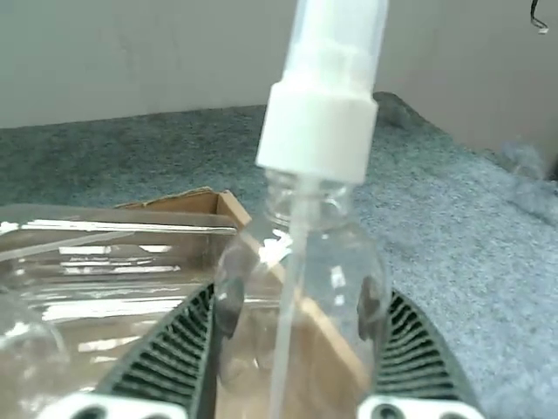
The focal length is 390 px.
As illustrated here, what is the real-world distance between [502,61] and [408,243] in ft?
1.41

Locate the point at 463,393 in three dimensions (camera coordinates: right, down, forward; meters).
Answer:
(0.035, 0.037, 0.079)

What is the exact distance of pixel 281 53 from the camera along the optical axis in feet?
1.21

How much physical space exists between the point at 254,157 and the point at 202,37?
113mm

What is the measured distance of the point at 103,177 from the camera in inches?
10.23

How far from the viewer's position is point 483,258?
243 millimetres

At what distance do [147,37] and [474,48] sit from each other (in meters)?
0.40

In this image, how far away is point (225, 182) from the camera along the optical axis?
0.888 feet

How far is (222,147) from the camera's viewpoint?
309mm

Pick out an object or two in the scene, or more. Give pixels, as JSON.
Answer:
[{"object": "bottle", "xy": [300, 254]}]

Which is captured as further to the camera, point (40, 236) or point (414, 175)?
point (414, 175)

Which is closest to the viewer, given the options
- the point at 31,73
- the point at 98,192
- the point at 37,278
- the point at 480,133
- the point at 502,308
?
the point at 37,278

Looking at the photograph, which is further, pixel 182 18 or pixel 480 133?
pixel 480 133

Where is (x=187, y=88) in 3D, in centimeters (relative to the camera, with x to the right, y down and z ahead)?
(-8.9, -10.6, 34.5)

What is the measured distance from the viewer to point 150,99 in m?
0.34

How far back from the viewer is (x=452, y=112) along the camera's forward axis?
55.0 centimetres

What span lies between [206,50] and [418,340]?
0.31 meters

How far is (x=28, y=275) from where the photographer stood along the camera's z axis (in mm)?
131
